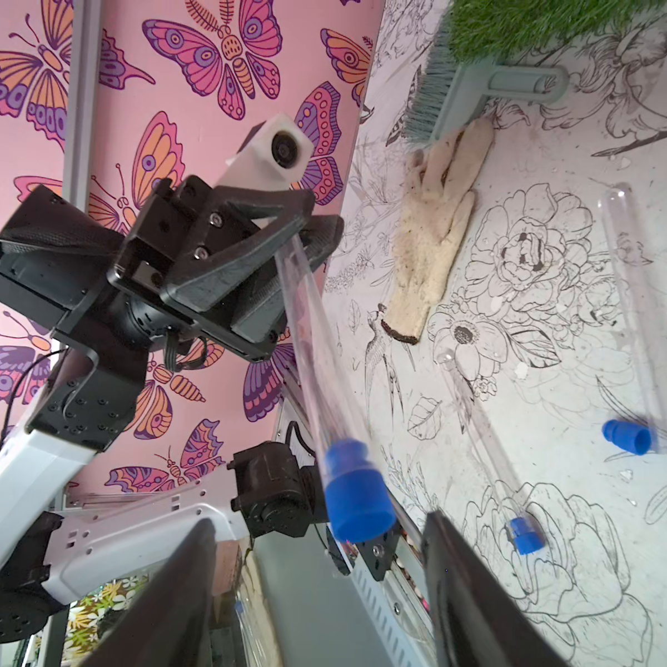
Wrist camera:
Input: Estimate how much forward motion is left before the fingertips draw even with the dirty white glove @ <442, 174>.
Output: ~332 millimeters.
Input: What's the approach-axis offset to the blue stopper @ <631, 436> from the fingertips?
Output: ~100 millimeters.
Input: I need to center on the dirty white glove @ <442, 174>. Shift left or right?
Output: Right.
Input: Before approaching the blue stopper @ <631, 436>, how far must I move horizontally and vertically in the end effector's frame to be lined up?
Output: Right 172 millimeters / down 56 millimeters.
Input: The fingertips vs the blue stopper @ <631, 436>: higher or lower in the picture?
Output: Lower.
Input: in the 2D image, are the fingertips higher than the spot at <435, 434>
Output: No.
